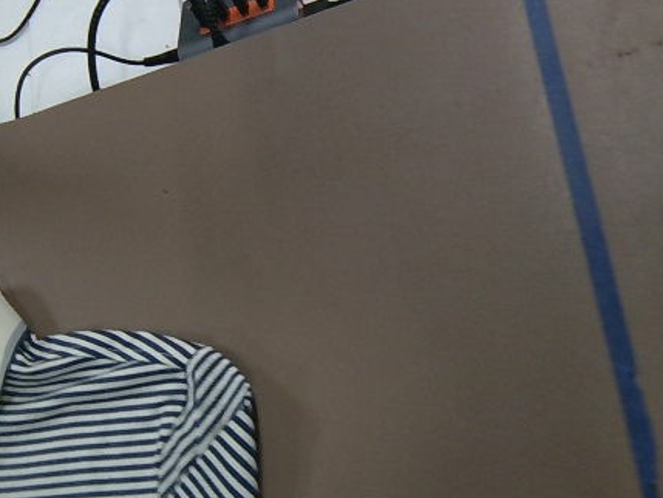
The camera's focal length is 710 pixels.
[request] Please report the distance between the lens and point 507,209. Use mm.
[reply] Roughly 340 mm
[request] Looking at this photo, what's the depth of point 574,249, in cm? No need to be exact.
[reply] Roughly 33 cm
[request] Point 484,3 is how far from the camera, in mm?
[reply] Roughly 368 mm
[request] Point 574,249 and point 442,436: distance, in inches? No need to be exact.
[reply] Roughly 4 in
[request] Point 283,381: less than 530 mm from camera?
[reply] Yes
